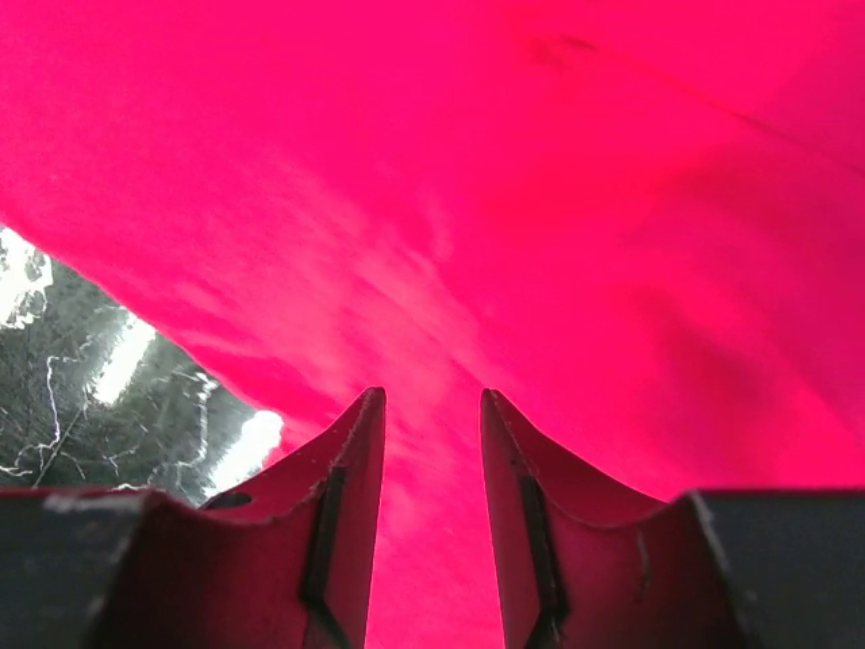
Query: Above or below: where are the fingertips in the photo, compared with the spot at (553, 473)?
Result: Above.
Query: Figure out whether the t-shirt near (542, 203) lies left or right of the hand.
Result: Right.
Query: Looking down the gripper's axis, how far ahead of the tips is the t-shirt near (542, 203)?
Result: 0.058 meters.
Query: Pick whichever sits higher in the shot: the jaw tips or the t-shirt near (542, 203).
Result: The t-shirt near (542, 203).
